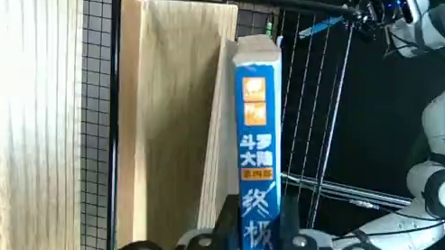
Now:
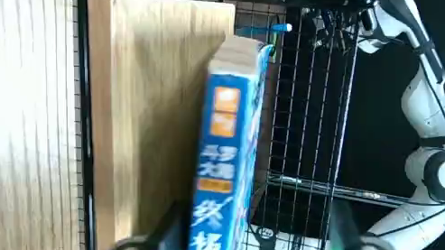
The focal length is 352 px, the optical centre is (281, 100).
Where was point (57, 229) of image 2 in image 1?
[61, 210]
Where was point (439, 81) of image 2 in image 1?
moved
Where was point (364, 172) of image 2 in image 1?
[350, 168]
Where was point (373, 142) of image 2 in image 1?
[360, 139]
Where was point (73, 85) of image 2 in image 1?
[81, 73]
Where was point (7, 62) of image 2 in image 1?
[24, 51]
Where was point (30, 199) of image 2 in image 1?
[38, 180]
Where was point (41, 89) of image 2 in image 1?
[52, 77]
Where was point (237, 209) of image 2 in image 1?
moved
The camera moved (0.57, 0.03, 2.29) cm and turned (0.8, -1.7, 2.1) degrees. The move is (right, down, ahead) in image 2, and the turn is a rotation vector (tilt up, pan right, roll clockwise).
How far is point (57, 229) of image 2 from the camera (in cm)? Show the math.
Match in image 1: (61, 210)
Lens distortion: small
Corrected for the turn = (61, 210) rotated by (-0.8, 1.7, -2.1) degrees = (78, 221)
Disparity in x = 78 - 57 = 21 px
Pixels from centre = 78 - 281 = -203 px
Depth = (focal length * move right - pixels from centre * move ahead) / disparity = (352 * 0.57 - (-203) * 2.29) / 21 = (200.64 - (-464.87)) / 21 = 665.51 / 21 = 31.7 cm
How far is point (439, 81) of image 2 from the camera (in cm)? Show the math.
Match in image 1: it moved, so can't triangulate
Depth ≈ 72.4 cm
